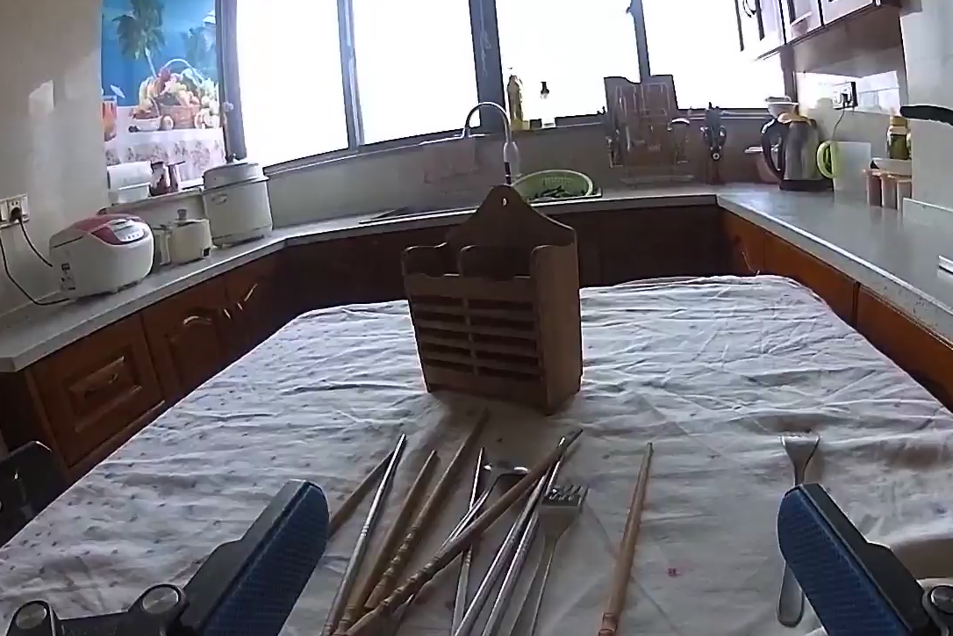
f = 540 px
If this picture were projected onto a translucent screen, which side would the kettle be on for someone watching from behind it: left or right?
Answer: left
Bucketing x into two bins where bin 0 is the left half, which does the kettle fall in, column 1 or column 0?
Answer: column 1
